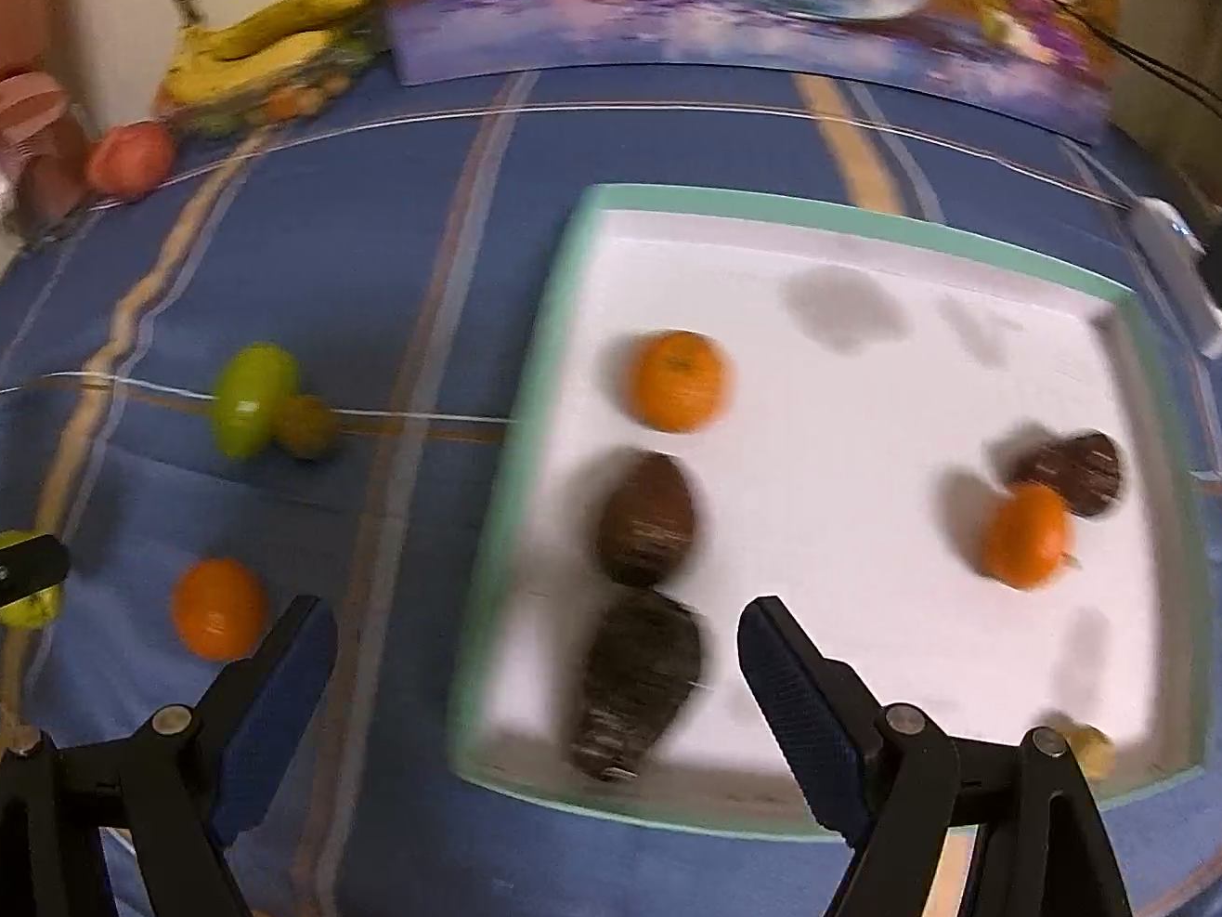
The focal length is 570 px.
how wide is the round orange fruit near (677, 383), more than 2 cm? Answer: Yes.
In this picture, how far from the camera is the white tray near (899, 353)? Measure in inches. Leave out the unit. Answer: 7.6
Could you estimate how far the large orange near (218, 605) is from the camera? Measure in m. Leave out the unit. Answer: 0.167
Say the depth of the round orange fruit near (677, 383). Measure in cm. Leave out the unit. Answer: 17.4
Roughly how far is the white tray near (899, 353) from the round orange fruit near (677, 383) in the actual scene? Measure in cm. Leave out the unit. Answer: 10.5
